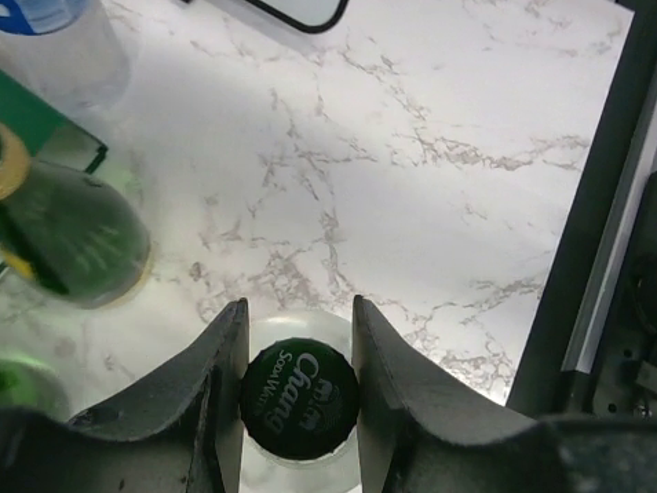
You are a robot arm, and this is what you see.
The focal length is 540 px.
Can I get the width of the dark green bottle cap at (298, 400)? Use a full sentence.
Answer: To fit around the dark green bottle cap at (298, 400), the fingers should spread 2.6 cm.
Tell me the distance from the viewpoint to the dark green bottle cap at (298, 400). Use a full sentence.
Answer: The dark green bottle cap at (298, 400) lies at roughly 11.5 cm from the camera.
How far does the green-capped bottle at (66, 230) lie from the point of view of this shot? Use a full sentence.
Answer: The depth of the green-capped bottle at (66, 230) is 23.6 cm.
